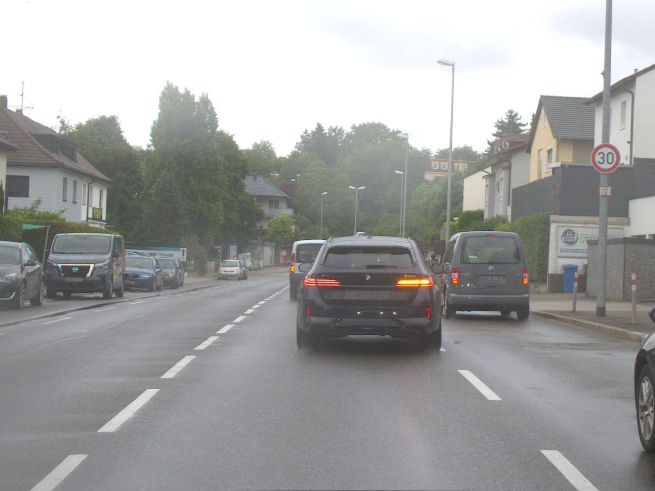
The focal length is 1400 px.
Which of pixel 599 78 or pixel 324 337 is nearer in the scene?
pixel 324 337

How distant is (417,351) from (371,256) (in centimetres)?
172

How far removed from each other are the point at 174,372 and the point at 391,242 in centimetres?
361

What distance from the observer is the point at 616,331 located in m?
24.1

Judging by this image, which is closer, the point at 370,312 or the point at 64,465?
the point at 64,465

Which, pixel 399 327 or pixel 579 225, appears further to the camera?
pixel 579 225

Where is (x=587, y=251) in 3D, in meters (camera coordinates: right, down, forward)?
(9.87, 0.24, 53.21)

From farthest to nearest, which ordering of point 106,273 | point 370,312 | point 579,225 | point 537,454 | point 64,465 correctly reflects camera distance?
point 579,225 > point 106,273 > point 370,312 > point 537,454 > point 64,465

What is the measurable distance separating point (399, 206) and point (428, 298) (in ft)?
3.86

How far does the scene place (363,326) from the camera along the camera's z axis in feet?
56.5

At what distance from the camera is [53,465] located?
887 centimetres

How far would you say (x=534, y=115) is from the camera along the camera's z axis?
28.3 meters

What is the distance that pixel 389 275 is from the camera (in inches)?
676

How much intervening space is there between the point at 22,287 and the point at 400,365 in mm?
15305

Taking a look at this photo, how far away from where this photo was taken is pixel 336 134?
17.2 m

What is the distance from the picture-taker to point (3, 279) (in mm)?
30084

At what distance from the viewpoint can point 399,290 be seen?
1715 centimetres

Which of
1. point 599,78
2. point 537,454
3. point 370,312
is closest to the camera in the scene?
point 537,454

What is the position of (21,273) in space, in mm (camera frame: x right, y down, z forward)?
(-6611, 599, 30447)

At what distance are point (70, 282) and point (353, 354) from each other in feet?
79.5

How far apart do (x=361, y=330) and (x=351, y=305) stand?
0.34 meters

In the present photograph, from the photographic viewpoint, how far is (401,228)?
17.3 meters

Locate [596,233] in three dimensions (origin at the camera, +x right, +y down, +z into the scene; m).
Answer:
(10.23, -0.44, 53.26)
